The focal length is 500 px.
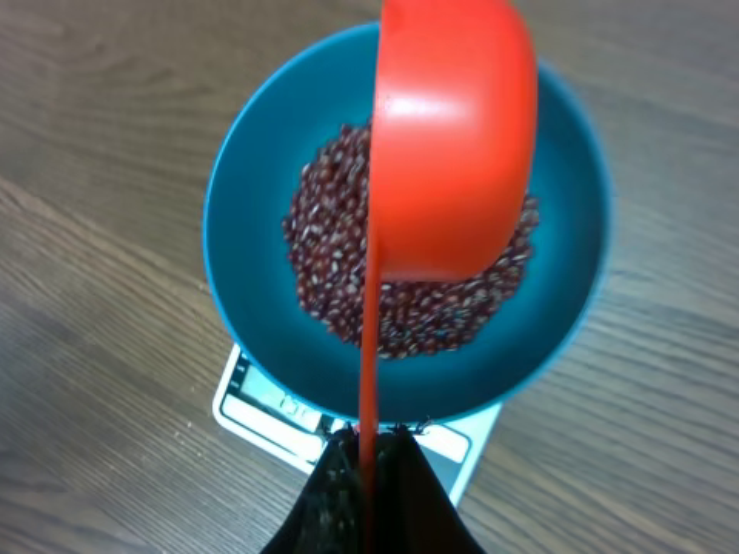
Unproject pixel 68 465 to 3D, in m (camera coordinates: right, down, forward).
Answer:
(-0.199, 0.125, 0.335)

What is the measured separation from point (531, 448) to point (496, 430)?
0.021 meters

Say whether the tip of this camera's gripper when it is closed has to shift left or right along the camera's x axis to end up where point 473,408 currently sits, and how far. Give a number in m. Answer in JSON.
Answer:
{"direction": "right", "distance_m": 0.036}

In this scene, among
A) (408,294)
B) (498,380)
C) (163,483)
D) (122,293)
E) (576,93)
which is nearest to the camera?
(498,380)

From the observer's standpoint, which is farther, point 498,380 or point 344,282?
point 344,282

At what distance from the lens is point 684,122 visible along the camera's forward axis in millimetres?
273

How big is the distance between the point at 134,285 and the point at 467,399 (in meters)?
0.245

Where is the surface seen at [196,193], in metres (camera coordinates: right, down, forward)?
(-0.115, -0.056, 0.336)

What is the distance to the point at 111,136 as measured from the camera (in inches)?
14.03

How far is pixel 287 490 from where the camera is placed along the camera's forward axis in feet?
0.986

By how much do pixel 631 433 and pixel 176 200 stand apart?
0.312 metres

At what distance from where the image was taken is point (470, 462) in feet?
0.853

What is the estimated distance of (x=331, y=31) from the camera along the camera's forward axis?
328mm

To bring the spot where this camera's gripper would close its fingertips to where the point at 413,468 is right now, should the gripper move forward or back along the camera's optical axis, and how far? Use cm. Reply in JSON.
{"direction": "back", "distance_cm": 2.0}

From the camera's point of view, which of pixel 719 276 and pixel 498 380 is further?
pixel 719 276

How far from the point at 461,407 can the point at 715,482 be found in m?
0.166

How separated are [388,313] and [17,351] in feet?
0.911

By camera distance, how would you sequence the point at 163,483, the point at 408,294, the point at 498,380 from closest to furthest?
the point at 498,380 → the point at 408,294 → the point at 163,483

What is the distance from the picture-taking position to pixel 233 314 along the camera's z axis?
0.699 feet

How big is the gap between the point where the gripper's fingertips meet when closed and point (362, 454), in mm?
18

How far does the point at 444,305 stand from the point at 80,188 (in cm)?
27.6

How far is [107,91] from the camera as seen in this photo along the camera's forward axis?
0.361 meters

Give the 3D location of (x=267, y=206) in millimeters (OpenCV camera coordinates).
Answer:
(-50, -35, 248)

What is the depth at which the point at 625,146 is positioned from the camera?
279 mm

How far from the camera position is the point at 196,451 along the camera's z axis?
0.316 meters

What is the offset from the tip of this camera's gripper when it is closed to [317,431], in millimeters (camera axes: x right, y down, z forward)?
(-32, 53, 188)

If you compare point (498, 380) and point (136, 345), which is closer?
point (498, 380)
